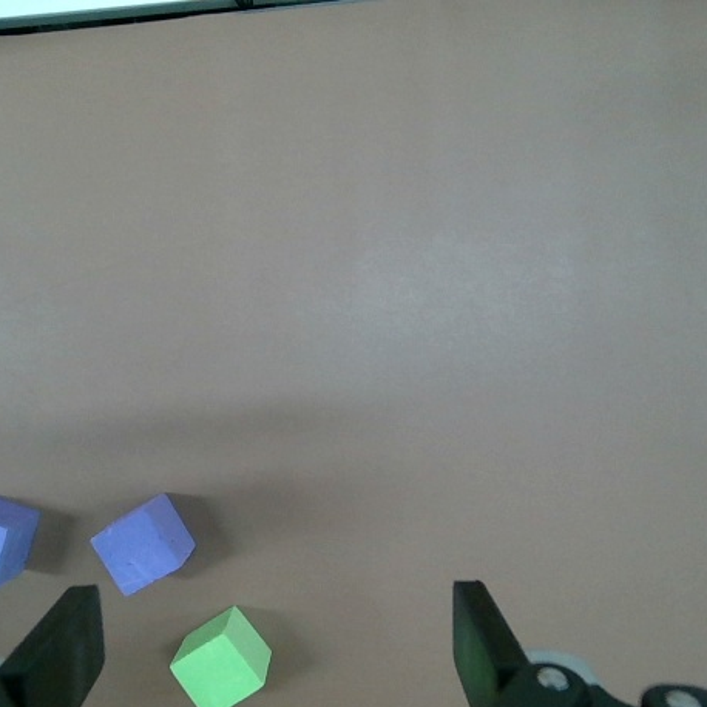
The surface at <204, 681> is 6.1cm above the table.
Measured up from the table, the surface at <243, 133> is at 0.0cm.
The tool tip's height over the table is 39.7cm.
